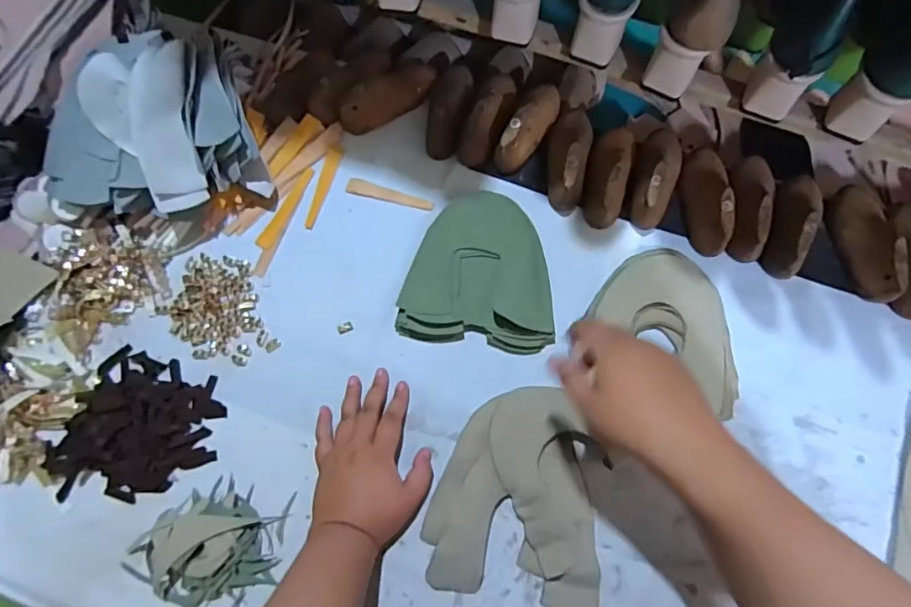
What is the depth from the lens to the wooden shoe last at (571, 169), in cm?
59.7
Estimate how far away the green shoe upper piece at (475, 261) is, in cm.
56.7
